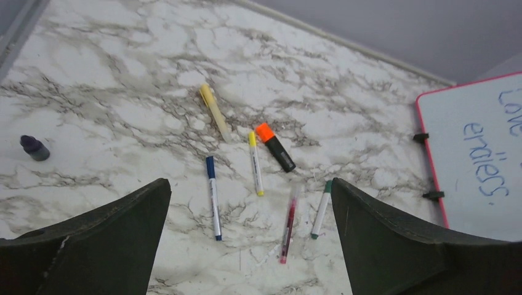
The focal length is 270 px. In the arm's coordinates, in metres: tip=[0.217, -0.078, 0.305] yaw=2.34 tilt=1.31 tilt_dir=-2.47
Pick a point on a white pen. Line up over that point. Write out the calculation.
White pen: at (254, 157)
Where the gripper would land: (188, 239)
Error right in the image: about 0.102 m
Error up in the image: about 0.148 m
Image right, in the arm's axes = (cos(yaw), sin(yaw)) = (cos(2.34), sin(2.34)) = (-0.696, 0.718)
Image up, in the arm's axes = (-sin(yaw), cos(yaw)) = (-0.718, -0.696)
Move = error right * image right + error up * image up = 0.102 * (-0.696, 0.718) + 0.148 * (-0.718, -0.696) = (-0.177, -0.030) m
Goal = tip + move = (0.217, -0.078) + (-0.177, -0.030) = (0.040, -0.108) m
Distance to move = sqrt((-0.177)^2 + (-0.030)^2) = 0.180 m
Lined up already (within 0.02 m)? 0.180 >= 0.02, so no
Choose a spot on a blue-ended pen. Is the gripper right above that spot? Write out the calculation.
Blue-ended pen: at (211, 172)
Where the gripper would land: (188, 239)
Error right in the image: about 0.024 m
Error up in the image: about 0.107 m
Image right, in the arm's axes = (cos(yaw), sin(yaw)) = (cos(2.34), sin(2.34)) = (-0.696, 0.718)
Image up, in the arm's axes = (-sin(yaw), cos(yaw)) = (-0.718, -0.696)
Move = error right * image right + error up * image up = 0.024 * (-0.696, 0.718) + 0.107 * (-0.718, -0.696) = (-0.094, -0.057) m
Goal = tip + move = (0.217, -0.078) + (-0.094, -0.057) = (0.123, -0.135) m
Distance to move = sqrt((-0.094)^2 + (-0.057)^2) = 0.110 m
Lined up (within 0.02 m)? 0.110 >= 0.02, so no
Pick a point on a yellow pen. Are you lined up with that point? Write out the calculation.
Yellow pen: at (205, 92)
Where the gripper would land: (188, 239)
Error right in the image: about -0.001 m
Error up in the image: about 0.255 m
Image right, in the arm's axes = (cos(yaw), sin(yaw)) = (cos(2.34), sin(2.34)) = (-0.696, 0.718)
Image up, in the arm's axes = (-sin(yaw), cos(yaw)) = (-0.718, -0.696)
Move = error right * image right + error up * image up = -0.001 * (-0.696, 0.718) + 0.255 * (-0.718, -0.696) = (-0.182, -0.178) m
Goal = tip + move = (0.217, -0.078) + (-0.182, -0.178) = (0.035, -0.256) m
Distance to move = sqrt((-0.182)^2 + (-0.178)^2) = 0.255 m
Lined up (within 0.02 m)? 0.255 >= 0.02, so no
